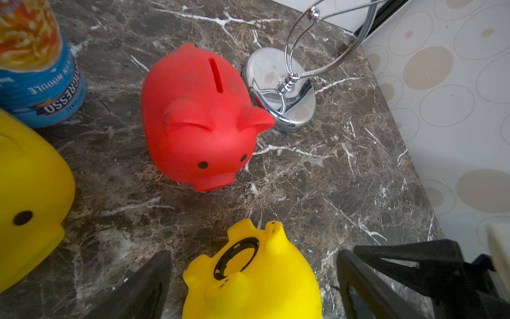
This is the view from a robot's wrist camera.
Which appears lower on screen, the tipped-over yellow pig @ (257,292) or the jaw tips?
the tipped-over yellow pig @ (257,292)
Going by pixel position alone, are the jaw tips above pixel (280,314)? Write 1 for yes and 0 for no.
1
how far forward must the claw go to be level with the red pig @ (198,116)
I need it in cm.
5.0
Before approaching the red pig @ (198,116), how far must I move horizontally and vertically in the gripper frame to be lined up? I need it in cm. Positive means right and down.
[-3.4, -6.0]
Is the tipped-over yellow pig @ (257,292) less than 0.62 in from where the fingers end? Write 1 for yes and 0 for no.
0
